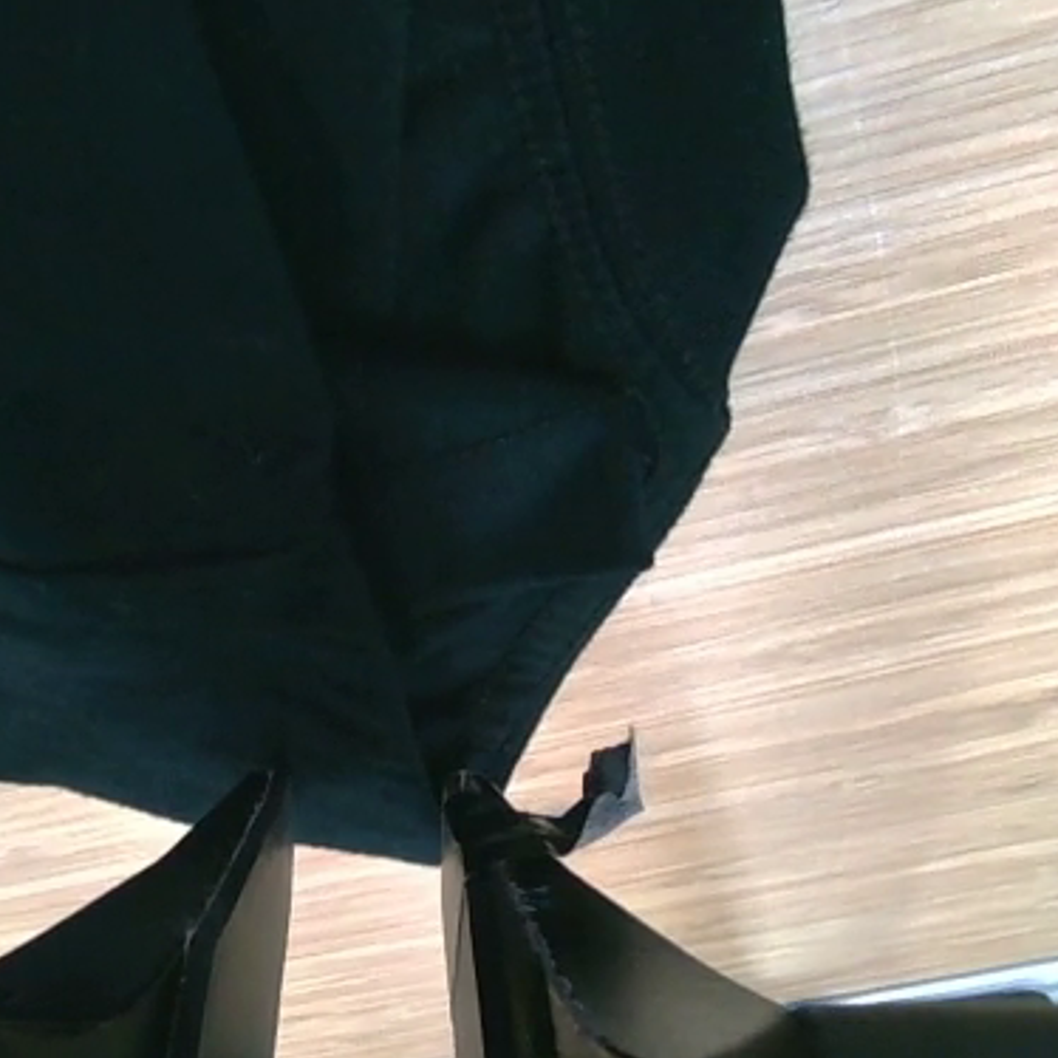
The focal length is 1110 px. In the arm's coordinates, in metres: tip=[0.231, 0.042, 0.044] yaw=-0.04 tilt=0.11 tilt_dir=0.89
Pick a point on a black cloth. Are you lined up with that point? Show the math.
Black cloth: pixel (137, 394)
Where the gripper would land: (358, 724)
Offset right in the picture ~ -0.024 m
Offset up in the picture ~ 0.051 m
Picture right, in the arm's axes = (cos(yaw), sin(yaw)) = (cos(-0.04), sin(-0.04)) = (0.999, -0.040)
Picture up, in the arm's axes = (-sin(yaw), cos(yaw)) = (0.040, 0.999)
Move = offset right * picture right + offset up * picture up = -0.024 * (0.999, -0.040) + 0.051 * (0.040, 0.999) = (-0.022, 0.052) m
New position = tip + move = (0.231, 0.042) + (-0.022, 0.052) = (0.209, 0.094) m
Length of the move = sqrt((-0.022)**2 + 0.052**2) = 0.056 m
Lined up (within 0.02 m)? 0.056 >= 0.02, so no
